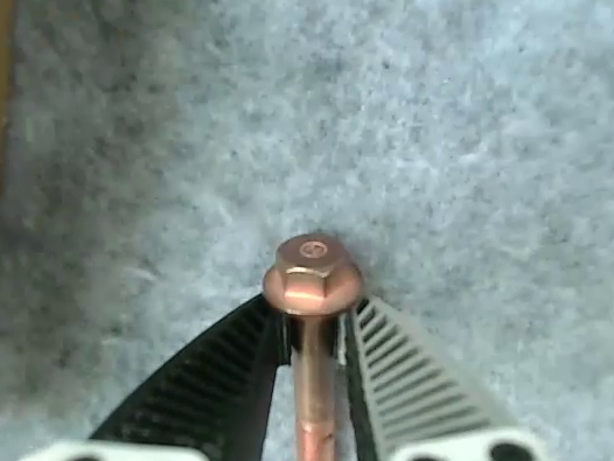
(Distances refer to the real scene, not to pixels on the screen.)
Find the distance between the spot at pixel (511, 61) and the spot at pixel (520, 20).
0.7 cm
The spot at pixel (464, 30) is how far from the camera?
9.7 cm
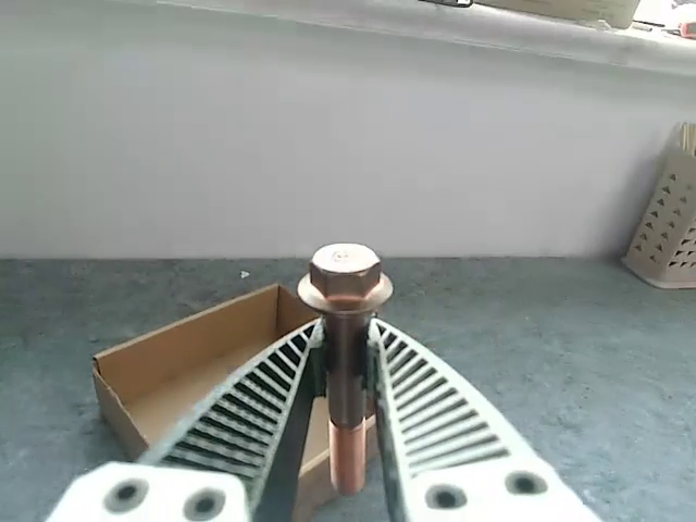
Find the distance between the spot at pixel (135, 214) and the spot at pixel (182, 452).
43.5 cm
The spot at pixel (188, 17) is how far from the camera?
39.6 cm
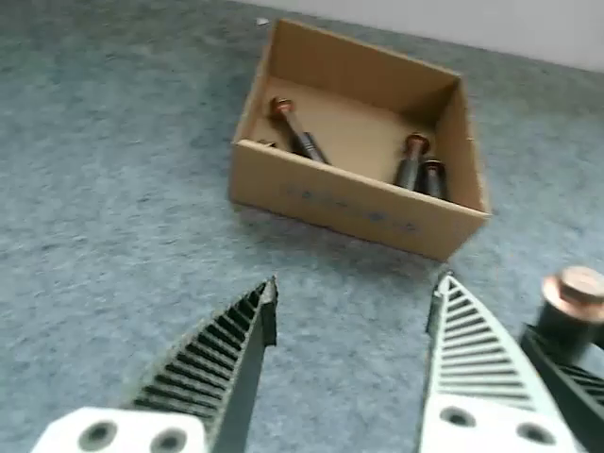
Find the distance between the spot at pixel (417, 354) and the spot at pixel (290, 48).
25.0 cm
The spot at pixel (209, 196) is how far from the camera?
28.0 cm
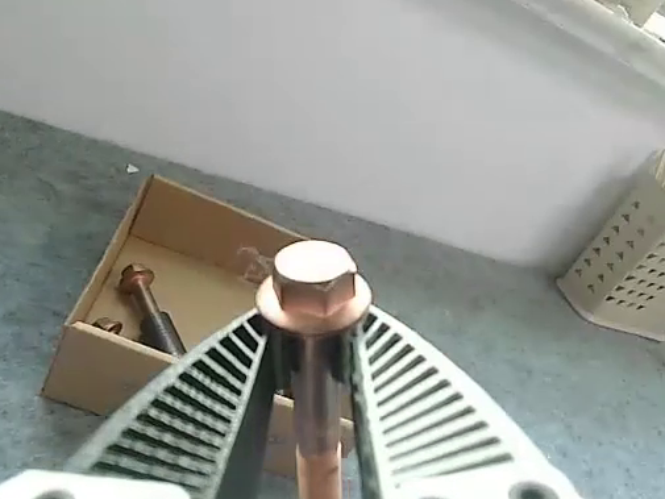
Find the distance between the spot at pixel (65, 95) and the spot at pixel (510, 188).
42.5 cm
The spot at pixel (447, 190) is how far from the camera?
59.5 cm
